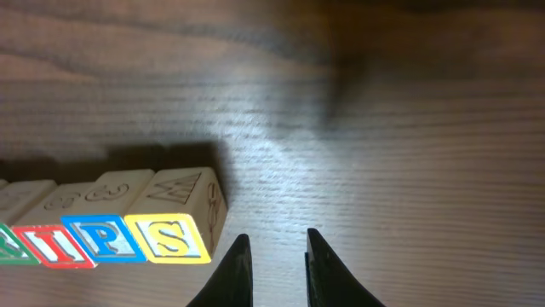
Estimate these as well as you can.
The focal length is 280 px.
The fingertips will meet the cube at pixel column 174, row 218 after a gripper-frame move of 37 mm to the left, 3 mm up and 15 mm forward.
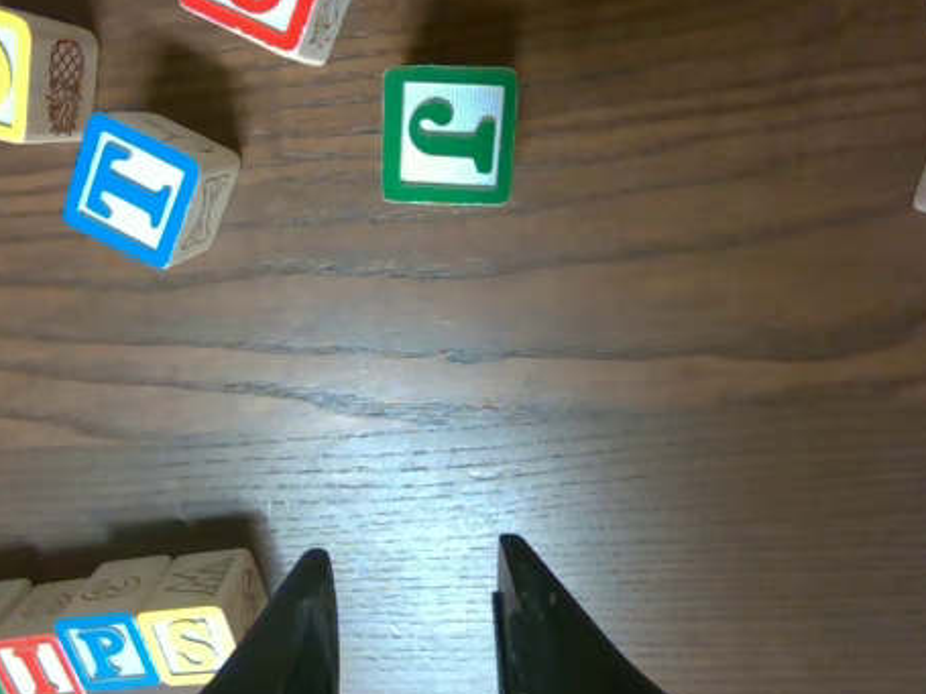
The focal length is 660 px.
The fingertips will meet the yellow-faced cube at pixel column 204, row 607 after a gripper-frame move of 60 mm to the left, 88 mm down and 83 mm forward.
